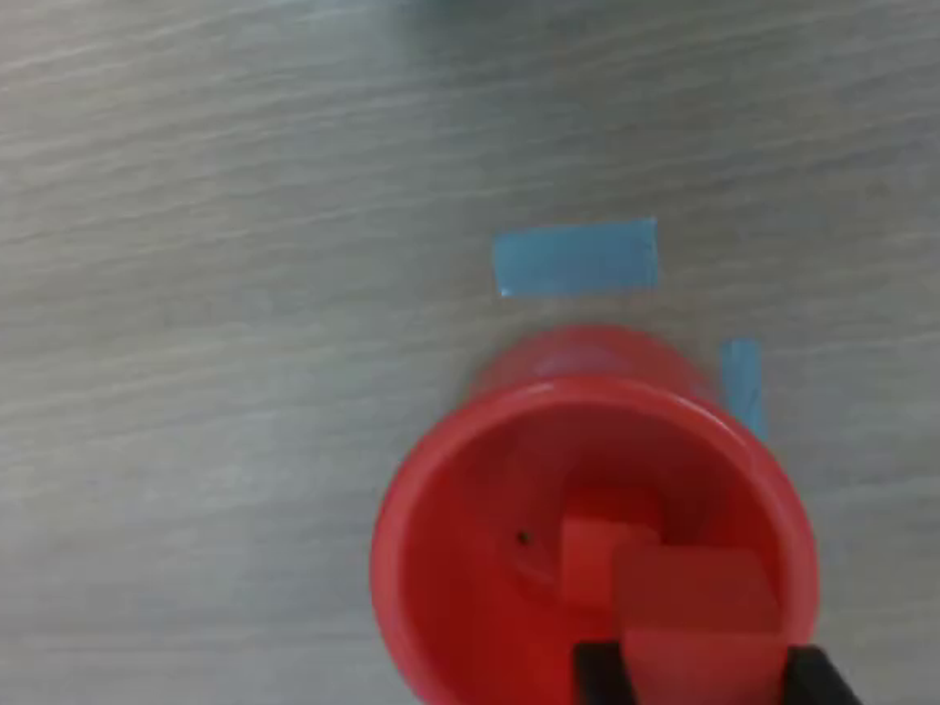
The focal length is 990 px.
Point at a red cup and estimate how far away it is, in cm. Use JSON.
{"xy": [489, 553], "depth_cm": 27.6}
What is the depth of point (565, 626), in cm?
26.6
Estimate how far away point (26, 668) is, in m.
0.322
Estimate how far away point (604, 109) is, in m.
0.255
